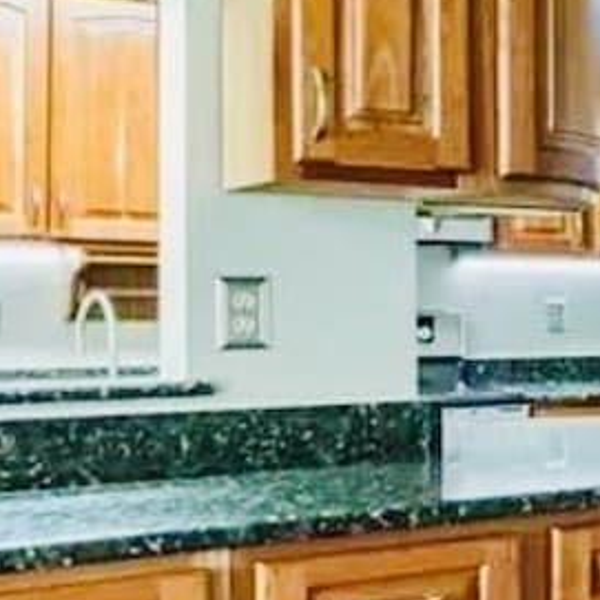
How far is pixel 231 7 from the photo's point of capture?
7.79 feet

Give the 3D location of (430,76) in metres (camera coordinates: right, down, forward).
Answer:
(0.22, -0.37, 2.31)

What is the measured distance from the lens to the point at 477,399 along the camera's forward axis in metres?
4.88

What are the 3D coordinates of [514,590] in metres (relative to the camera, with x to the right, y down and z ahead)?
(0.30, 0.41, 1.95)

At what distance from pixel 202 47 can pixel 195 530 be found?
1.00 metres

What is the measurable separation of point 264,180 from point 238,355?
0.35 meters

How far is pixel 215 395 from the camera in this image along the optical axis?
2.45 metres

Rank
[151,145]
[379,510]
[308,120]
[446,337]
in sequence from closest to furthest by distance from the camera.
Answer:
1. [379,510]
2. [308,120]
3. [151,145]
4. [446,337]

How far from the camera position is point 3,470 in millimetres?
2181

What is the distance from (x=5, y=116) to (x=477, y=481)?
147cm

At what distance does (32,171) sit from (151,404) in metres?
0.92

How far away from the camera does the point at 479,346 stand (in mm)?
5746

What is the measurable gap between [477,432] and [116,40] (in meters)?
1.14

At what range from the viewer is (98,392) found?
2.32 metres

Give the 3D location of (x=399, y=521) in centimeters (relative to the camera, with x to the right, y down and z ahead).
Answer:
(13, 30, 186)

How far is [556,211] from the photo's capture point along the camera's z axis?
2685 millimetres

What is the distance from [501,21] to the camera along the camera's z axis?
237cm

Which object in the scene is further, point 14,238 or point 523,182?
point 14,238

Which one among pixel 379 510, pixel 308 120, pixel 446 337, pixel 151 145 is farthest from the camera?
pixel 446 337

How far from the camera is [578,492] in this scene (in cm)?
201

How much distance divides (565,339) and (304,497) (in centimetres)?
412

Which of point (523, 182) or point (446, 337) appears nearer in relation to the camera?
point (523, 182)

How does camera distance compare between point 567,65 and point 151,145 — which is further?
point 151,145
